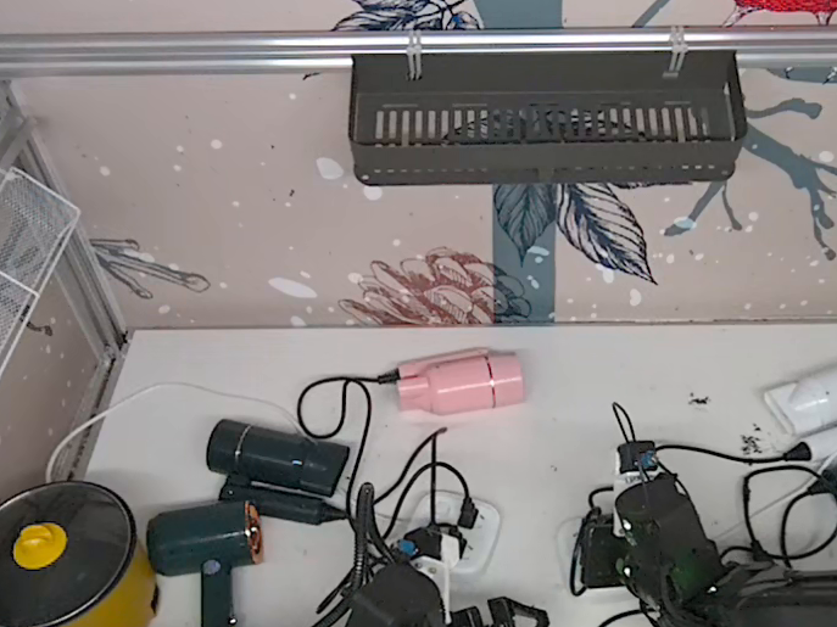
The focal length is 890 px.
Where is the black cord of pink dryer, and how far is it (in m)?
(385, 379), 1.144 m
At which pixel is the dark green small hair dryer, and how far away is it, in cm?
(289, 479), 103.6 cm
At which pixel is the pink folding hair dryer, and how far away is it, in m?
(463, 380), 1.098 m
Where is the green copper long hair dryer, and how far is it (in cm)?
(211, 539), 94.4 cm
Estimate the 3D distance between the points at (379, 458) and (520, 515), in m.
0.194
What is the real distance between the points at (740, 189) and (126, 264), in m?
0.814
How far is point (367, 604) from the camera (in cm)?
68.3
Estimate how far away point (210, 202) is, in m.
1.105
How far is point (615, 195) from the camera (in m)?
1.127
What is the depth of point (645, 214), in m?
1.144
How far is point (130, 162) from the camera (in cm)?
107.7
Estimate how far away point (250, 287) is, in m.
1.228
